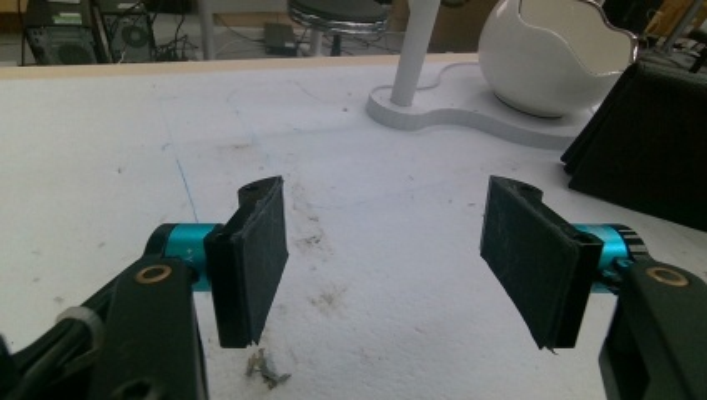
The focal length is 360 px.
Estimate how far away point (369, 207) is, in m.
0.232
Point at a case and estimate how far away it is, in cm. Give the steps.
Pixel: (647, 150)
Edge pixels: (629, 206), (672, 66)
Apparent span = √((672 - 629)² + (206 - 66)²) = 146 px
True span ≈ 10.1 cm
Distance from the camera = focal length · true span / apparent span = 360 · 10.1 / 146 = 24.9 cm
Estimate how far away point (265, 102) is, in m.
0.314
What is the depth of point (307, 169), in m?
0.251
